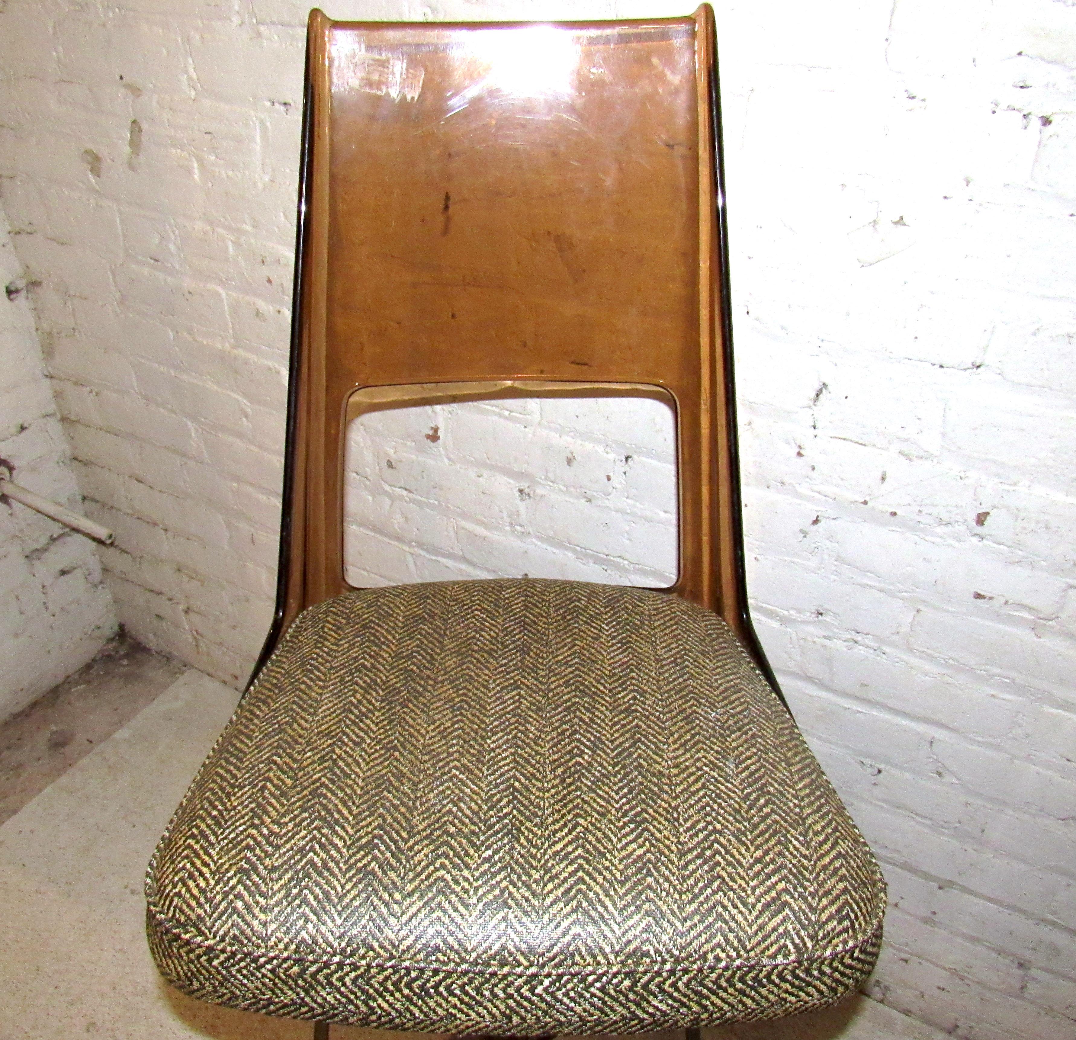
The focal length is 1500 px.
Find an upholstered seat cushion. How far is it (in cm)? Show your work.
Location: (512, 827)
Edges: (173, 822), (856, 832)
Size in the image = √((856 − 173)² + (832 − 822)²) = 683 px
True size ≈ 41.6 cm
Depth = focal length × true size ÷ size in the image = 1500 × 41.6 ÷ 683 = 91.4 cm
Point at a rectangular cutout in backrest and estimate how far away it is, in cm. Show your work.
Location: (514, 492)
Edges: (347, 496), (676, 486)
Size in the image = √((676 − 347)² + (496 − 486)²) = 329 px
True size ≈ 30.3 cm
Depth = focal length × true size ÷ size in the image = 1500 × 30.3 ÷ 329 = 138.1 cm
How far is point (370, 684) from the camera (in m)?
1.008
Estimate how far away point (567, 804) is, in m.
0.924
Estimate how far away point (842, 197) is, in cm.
108.8
